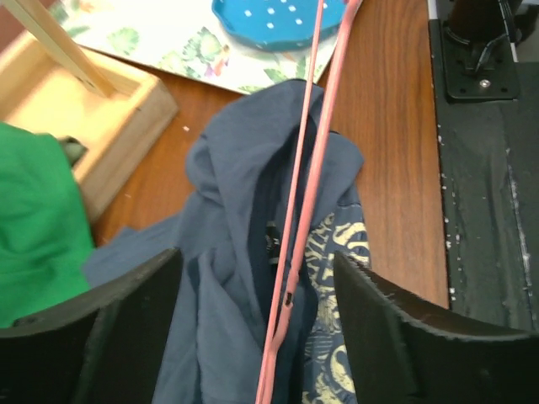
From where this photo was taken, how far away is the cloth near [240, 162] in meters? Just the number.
0.299
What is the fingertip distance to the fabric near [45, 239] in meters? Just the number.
0.271
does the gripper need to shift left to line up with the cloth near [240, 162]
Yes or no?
yes
